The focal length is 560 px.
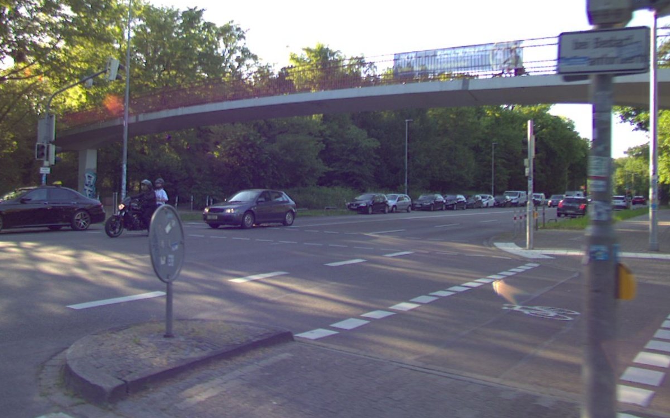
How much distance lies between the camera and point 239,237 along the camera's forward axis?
50.1 ft

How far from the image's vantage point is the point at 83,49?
35.8 m

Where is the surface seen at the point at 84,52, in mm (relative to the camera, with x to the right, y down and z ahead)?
(-14208, -8648, 29755)

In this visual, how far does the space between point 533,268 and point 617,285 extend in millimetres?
1963

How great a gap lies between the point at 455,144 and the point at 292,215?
5139cm

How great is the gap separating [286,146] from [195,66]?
13574 mm

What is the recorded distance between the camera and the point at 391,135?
65.9m

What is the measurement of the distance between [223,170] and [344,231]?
1826 centimetres

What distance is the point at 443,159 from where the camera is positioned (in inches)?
2695

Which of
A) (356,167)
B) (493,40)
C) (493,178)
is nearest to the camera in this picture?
(493,40)

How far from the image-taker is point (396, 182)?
185 feet

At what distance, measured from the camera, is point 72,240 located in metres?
12.8

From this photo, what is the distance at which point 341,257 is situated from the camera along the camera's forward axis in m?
12.4

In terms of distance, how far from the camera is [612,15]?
3056mm

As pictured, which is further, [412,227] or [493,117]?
[493,117]

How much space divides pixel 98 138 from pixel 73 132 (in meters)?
1.72

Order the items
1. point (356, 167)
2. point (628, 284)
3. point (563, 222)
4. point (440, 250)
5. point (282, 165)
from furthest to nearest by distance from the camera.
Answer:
point (356, 167) > point (282, 165) > point (563, 222) > point (440, 250) > point (628, 284)

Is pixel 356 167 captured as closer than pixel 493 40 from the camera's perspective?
No

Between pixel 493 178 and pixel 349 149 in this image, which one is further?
pixel 493 178

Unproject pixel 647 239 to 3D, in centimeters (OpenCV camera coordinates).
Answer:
(888, 80, 1778)

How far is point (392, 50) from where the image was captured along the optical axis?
23.4 meters

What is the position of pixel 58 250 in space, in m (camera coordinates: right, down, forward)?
(-5.66, 0.86, 10.89)

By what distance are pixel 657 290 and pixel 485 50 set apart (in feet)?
44.3
